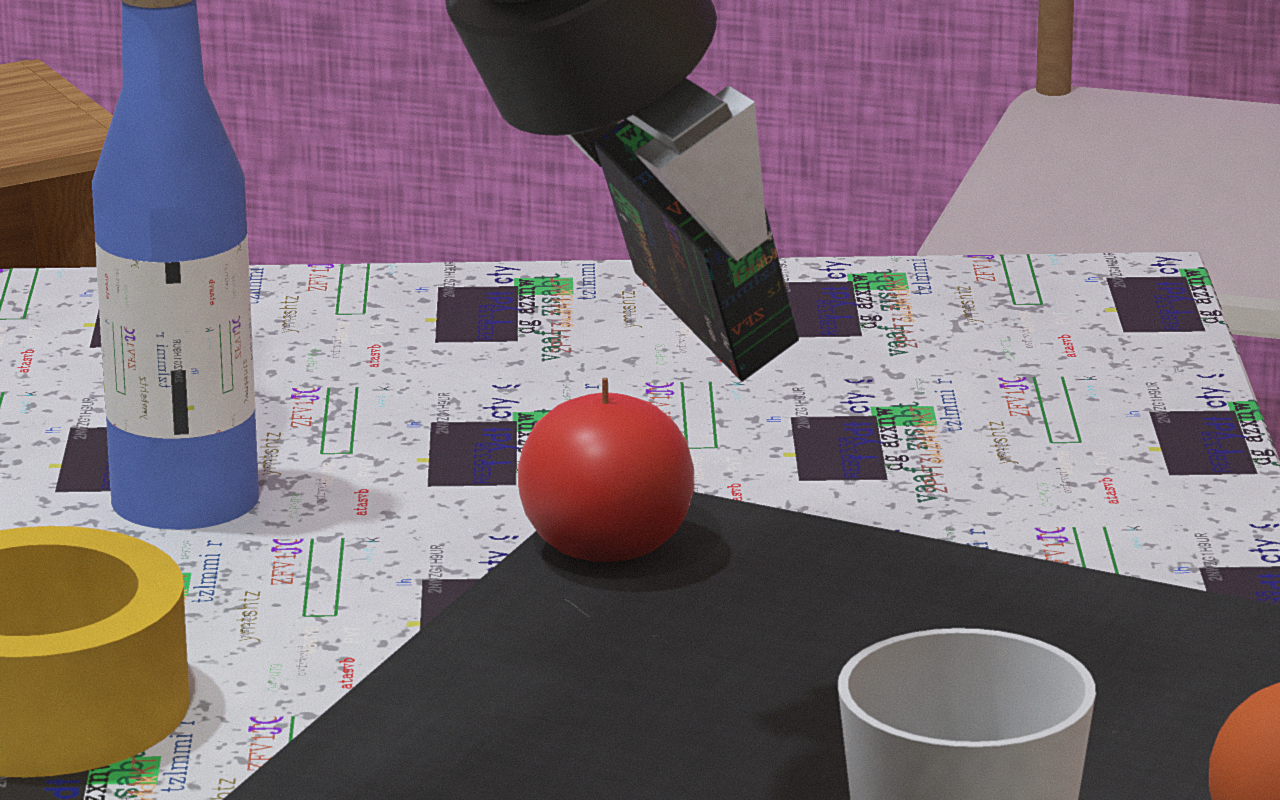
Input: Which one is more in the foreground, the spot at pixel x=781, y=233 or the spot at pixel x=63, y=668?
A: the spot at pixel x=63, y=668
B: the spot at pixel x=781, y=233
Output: A
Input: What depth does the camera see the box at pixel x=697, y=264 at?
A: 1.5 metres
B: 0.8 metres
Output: A
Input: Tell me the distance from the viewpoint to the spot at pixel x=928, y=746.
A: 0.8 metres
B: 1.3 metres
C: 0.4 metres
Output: B
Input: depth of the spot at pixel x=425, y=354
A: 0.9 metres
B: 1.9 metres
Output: B
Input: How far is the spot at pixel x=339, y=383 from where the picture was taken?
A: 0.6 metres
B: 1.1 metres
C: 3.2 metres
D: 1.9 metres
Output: D
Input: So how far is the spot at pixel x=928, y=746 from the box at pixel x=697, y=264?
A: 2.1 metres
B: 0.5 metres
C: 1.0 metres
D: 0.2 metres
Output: D
